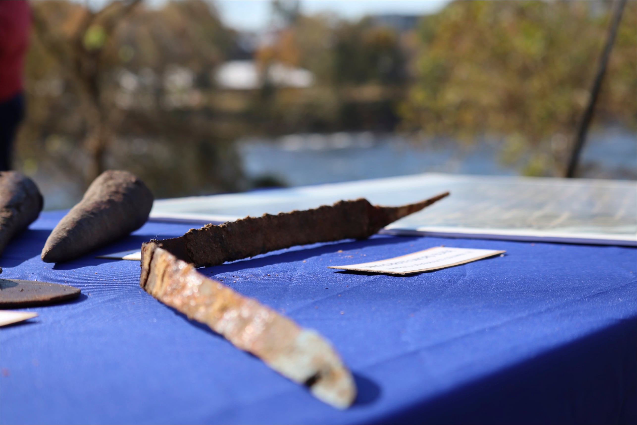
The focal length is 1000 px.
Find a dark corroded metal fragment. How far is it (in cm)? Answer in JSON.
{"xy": [287, 230], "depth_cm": 53.1}
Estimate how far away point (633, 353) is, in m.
0.42
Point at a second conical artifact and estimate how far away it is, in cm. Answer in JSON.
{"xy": [100, 216], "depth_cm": 54.8}
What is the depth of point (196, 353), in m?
0.37
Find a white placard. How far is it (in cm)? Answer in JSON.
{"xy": [422, 260], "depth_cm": 50.9}
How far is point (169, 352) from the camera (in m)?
0.38
